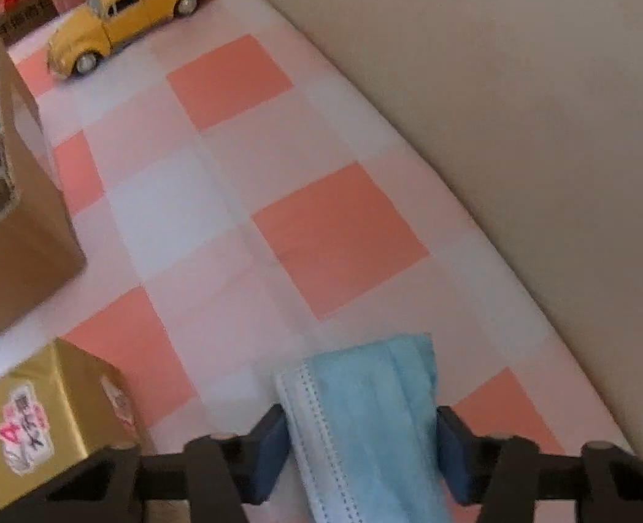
Is the spot at pixel [445, 202] or is the folded blue face mask at [375, 435] the farther one from the camera? spot at pixel [445, 202]
Along the viewing direction, how far away is the spot at pixel [580, 278] in meters? Just the number. 0.155
In terms of distance to the camera, which is greater: the spot at pixel [229, 520] or the spot at pixel [265, 443]? spot at pixel [265, 443]
The spot at pixel [245, 374]: less than 0.1 metres from camera? Answer yes or no. No
Which one's further back, the spot at pixel [46, 470] or the spot at pixel [238, 213]? spot at pixel [238, 213]
Can you measure the spot at pixel [445, 202] to the folded blue face mask at [375, 435] in meters? Just the number. 0.115
